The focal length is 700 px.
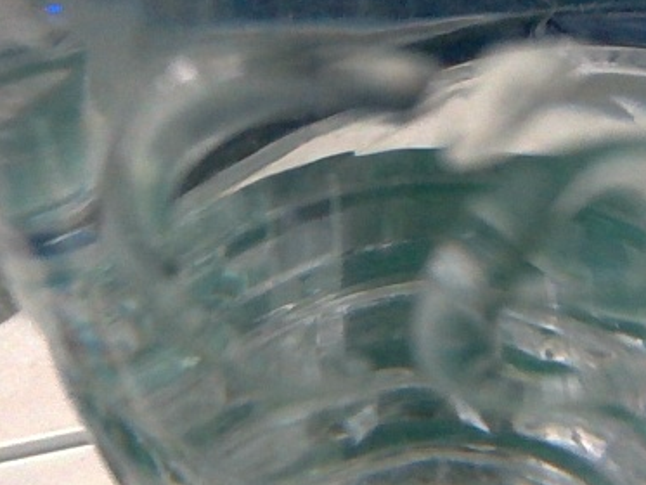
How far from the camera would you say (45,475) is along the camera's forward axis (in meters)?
0.332

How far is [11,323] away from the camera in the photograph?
1.360 feet

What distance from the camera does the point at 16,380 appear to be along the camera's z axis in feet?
1.231

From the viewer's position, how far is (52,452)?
33.0cm

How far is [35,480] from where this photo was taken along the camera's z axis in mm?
333

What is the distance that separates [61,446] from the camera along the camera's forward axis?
332 millimetres

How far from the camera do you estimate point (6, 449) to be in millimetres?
338
